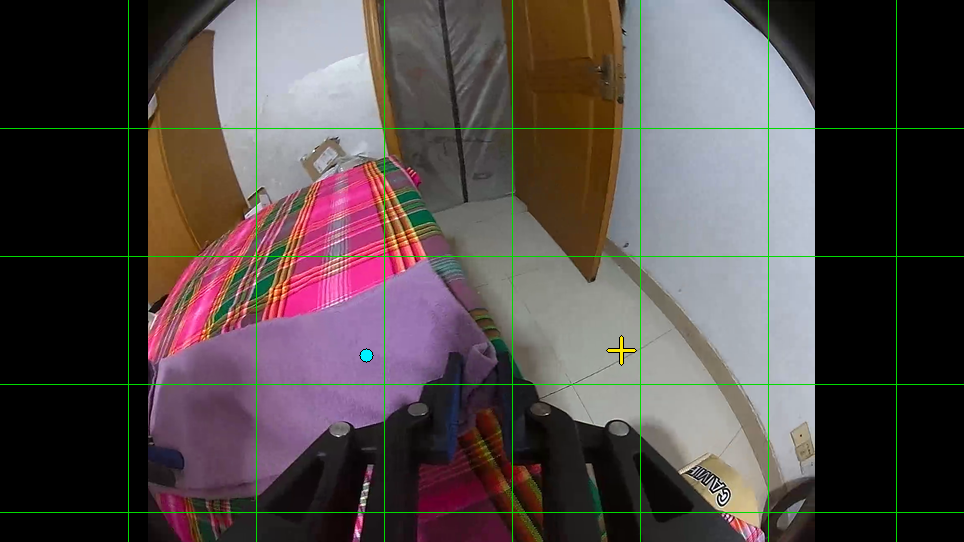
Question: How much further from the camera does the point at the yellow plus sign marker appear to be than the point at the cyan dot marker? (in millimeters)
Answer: 757 mm

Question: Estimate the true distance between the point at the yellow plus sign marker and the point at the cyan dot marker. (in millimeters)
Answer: 1009 mm

